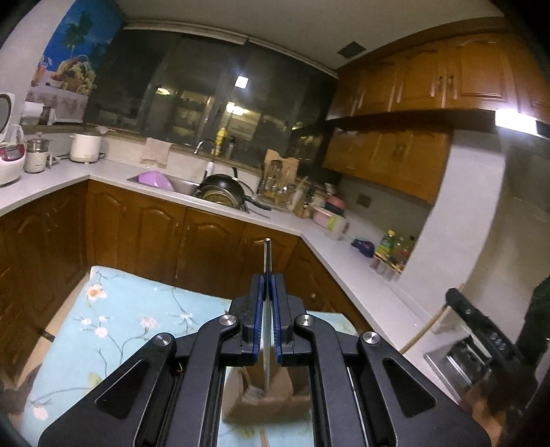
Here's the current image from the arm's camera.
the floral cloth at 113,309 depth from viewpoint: 14 inches
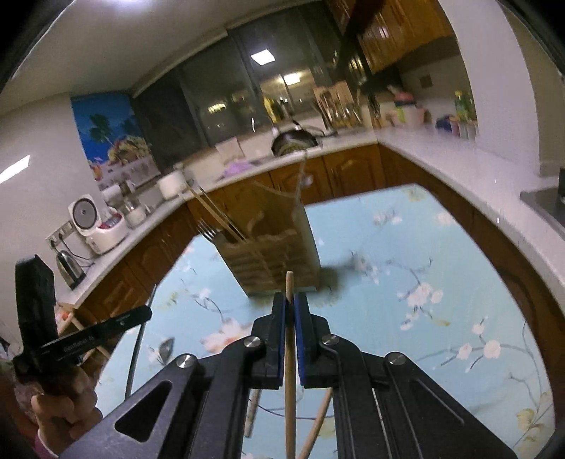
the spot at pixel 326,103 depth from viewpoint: 52 inches
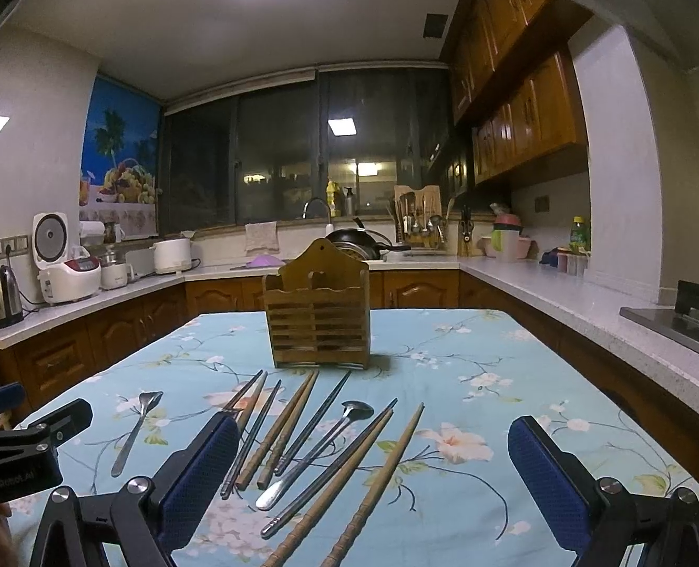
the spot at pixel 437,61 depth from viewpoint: 75 inches
